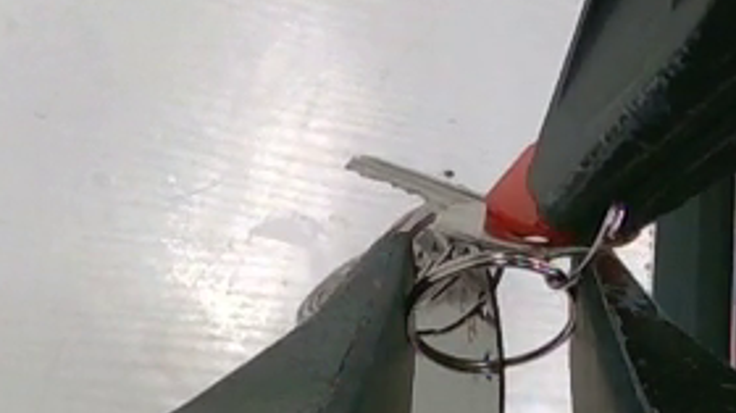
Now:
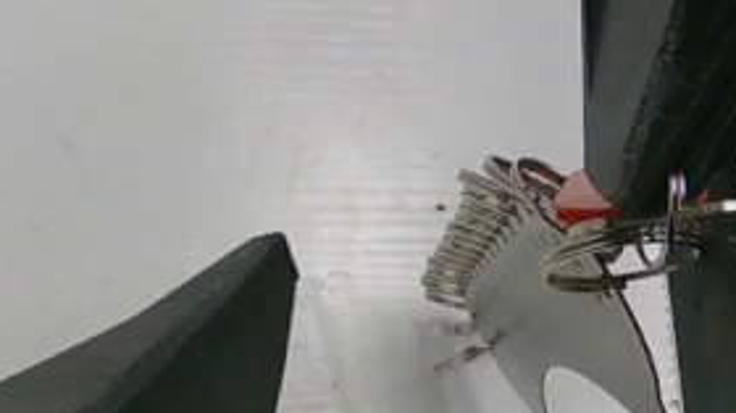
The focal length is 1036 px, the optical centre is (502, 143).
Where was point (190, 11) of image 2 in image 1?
out of view
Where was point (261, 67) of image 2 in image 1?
out of view
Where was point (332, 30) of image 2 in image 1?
out of view
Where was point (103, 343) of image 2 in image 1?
on the gripper
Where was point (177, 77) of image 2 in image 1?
out of view
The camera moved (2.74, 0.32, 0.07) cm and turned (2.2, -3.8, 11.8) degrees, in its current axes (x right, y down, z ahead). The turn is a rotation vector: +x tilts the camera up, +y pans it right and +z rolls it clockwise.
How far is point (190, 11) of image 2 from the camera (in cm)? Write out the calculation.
Same point in image 1: out of view, so can't triangulate
Depth ≈ 34.4 cm
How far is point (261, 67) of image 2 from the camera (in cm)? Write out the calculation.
Same point in image 1: out of view, so can't triangulate
Depth ≈ 34.0 cm
